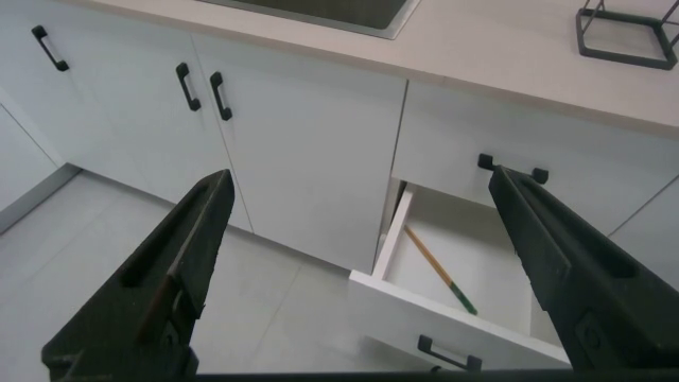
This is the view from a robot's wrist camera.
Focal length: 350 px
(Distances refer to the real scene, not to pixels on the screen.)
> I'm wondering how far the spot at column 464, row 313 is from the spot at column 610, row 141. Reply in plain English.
~311 mm
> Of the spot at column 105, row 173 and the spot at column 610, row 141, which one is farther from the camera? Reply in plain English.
I'd go with the spot at column 105, row 173.
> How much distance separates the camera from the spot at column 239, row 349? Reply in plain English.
Around 993 mm.
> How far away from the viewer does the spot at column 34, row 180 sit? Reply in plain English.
Around 1218 mm.
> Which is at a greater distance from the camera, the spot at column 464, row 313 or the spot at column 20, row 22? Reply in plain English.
Farther: the spot at column 20, row 22
